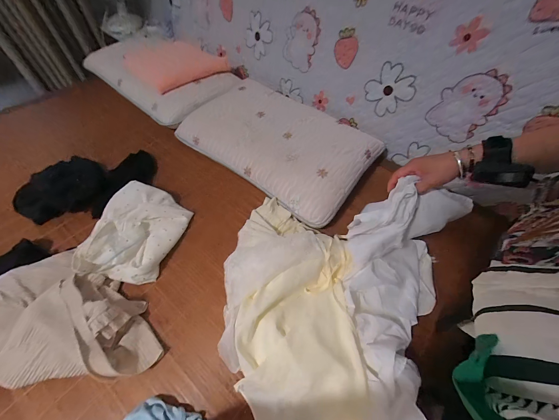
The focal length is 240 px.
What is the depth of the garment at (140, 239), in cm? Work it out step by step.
Endpoints: (160, 189), (108, 277)
Real span ≈ 28.3 cm
Span in the image = √((160 - 108)² + (277 - 189)²) = 102 px
Distance from the camera = focal length · real span / span in the image = 240 · 28.3 / 102 = 66.6 cm
